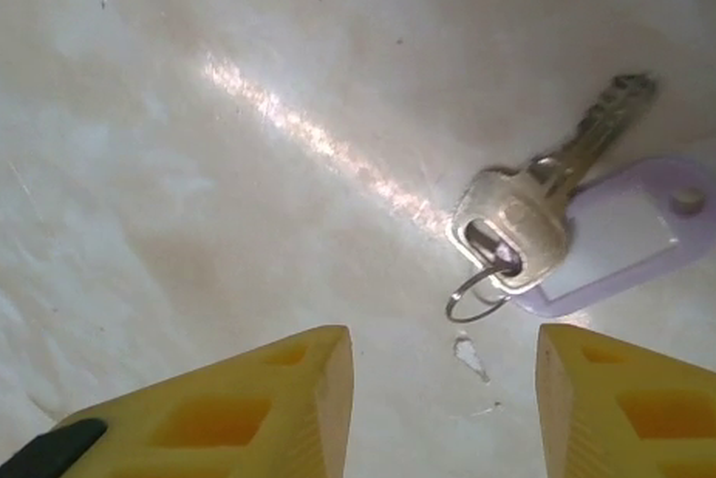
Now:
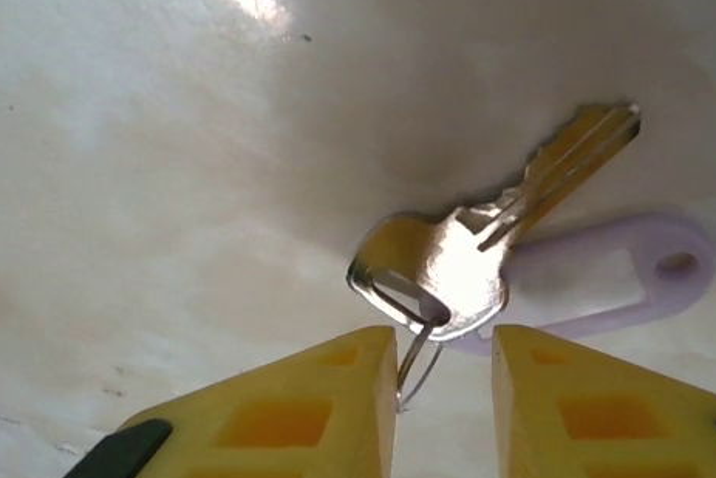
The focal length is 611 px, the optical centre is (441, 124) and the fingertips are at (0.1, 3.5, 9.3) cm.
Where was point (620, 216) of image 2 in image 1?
[637, 162]
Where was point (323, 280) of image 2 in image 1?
[425, 240]
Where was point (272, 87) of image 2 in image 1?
[379, 80]
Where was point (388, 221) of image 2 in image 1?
[481, 176]
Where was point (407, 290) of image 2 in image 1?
[490, 239]
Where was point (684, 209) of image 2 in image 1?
[684, 151]
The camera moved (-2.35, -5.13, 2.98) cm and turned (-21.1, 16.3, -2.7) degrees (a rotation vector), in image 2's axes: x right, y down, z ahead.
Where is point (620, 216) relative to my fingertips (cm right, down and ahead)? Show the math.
Match in image 1: (637, 162)
Lens distortion: small
With the camera's turn undone = (637, 162) rotated by (21.1, -16.3, 2.7) degrees = (463, -62)
Parallax in y = -62 - 216 = -278 px
Pixels from centre = -62 - 124 = -186 px
Depth = (focal length × move down - pixels from centre × move ahead) / parallax = (611 × (-5.13) - (-186) × 2.98) / (-278) = (-3134.43 - (-554.28)) / (-278) = -2580.15 / (-278) = 9.3 cm
Right of the camera = (x - centre x) × depth / focal length = (620 - 441) × 9.3 / 611 = 2.7 cm
Down from the camera = (y - centre y) × depth / focal length = (216 - 124) × 9.3 / 611 = 1.4 cm
From the fingertips = (right, down, depth) - fingertips = (2.7, 1.4, 9.3) - (0.1, 3.5, 9.3) = (2.6, -2.1, 0.0) cm
If I closed now, would that point be between the fingertips? no
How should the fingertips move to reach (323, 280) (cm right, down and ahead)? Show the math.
Match in image 1: (425, 240)
Lens distortion: small
With the camera's turn undone = (425, 240) rotated by (21.1, -16.3, 2.7) degrees = (243, 6)
Parallax in y = 6 - 280 = -274 px
Pixels from centre = 6 - 124 = -118 px
Depth = (focal length × move down - pixels from centre × move ahead) / parallax = (611 × (-5.13) - (-118) × 2.98) / (-274) = (-3134.43 - (-351.64)) / (-274) = -2782.79 / (-274) = 10.2 cm
Right of the camera = (x - centre x) × depth / focal length = (323 - 441) × 10.2 / 611 = -2.0 cm
Down from the camera = (y - centre y) × depth / focal length = (280 - 124) × 10.2 / 611 = 2.6 cm
From the fingertips = (right, down, depth) - fingertips = (-2.0, 2.6, 10.2) - (0.1, 3.5, 9.3) = (-2.1, -0.9, 0.9) cm
If I closed now, would that point be between the fingertips? maybe
